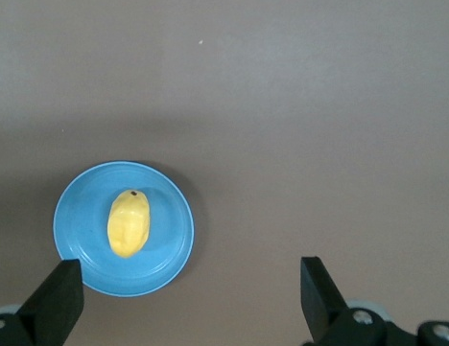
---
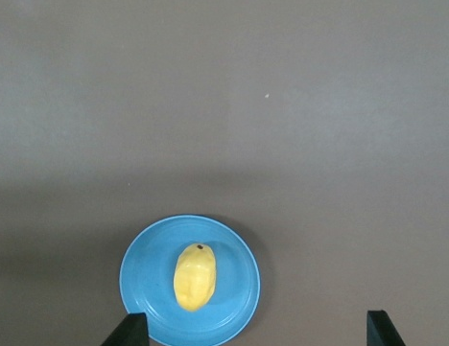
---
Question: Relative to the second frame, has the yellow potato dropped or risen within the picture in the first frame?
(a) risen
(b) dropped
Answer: (a) risen

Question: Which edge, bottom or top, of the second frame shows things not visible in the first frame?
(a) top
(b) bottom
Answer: (a) top

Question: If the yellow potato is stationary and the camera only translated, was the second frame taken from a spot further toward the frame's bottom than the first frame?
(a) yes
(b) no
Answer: (b) no

